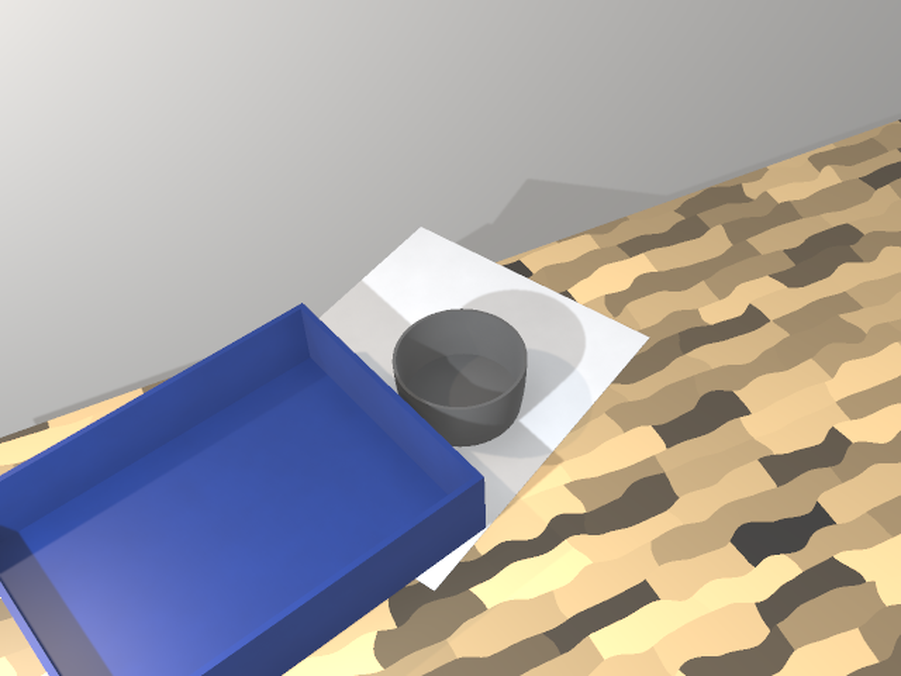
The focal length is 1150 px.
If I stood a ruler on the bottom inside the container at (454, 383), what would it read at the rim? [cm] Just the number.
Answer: 6.1
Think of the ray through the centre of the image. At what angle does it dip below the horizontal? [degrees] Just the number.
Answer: 47
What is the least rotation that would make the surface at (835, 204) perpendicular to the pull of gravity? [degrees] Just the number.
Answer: 0
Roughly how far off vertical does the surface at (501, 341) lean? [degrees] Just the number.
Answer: 4
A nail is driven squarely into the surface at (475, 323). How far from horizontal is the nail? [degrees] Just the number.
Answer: 3
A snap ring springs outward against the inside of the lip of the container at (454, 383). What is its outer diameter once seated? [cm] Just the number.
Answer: 12.8
